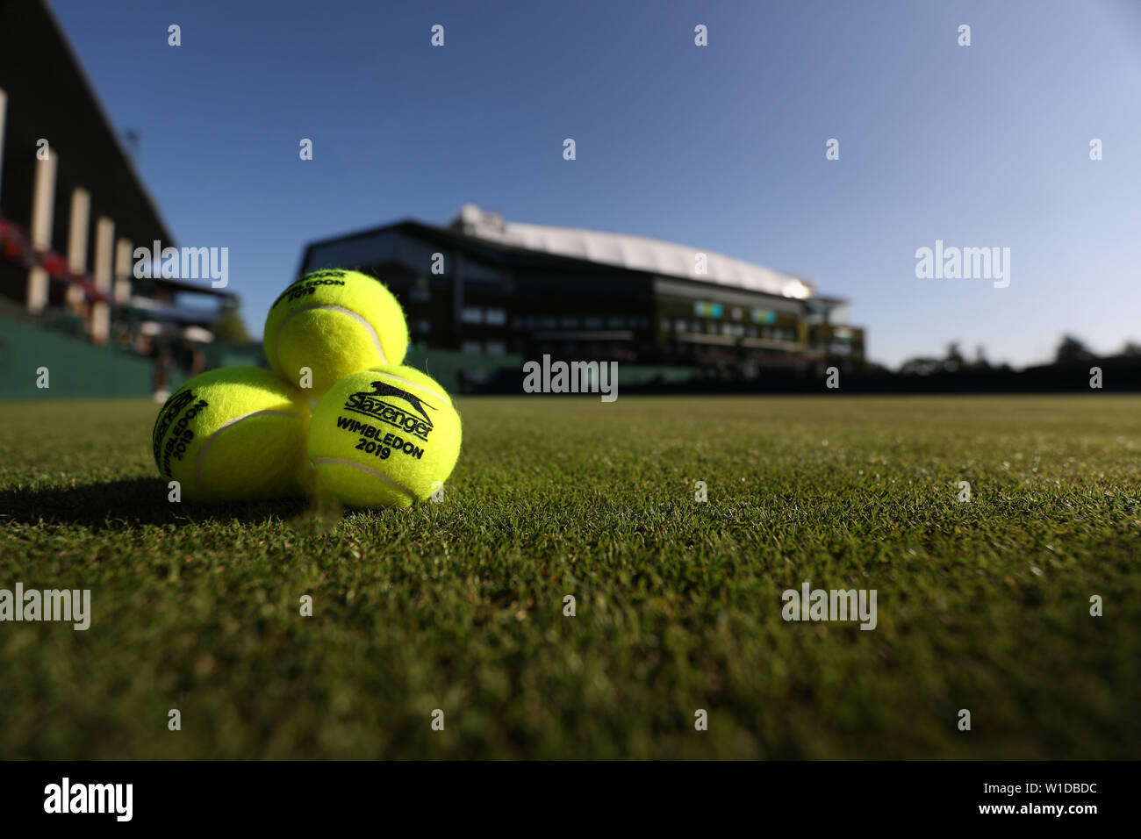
Find the distance between the spot at 394,483 and the camera.
Answer: Approx. 24.9 centimeters
What is the depth value of the stack of tennis balls?
Answer: Approx. 25.3 centimeters
What distance is the spot at 272,448 from the camera at?
Answer: Approx. 25.5 centimeters
I'm wondering how far the spot at 394,483 is from the yellow tennis ball near 234,437.
Answer: Approx. 7.1 centimeters
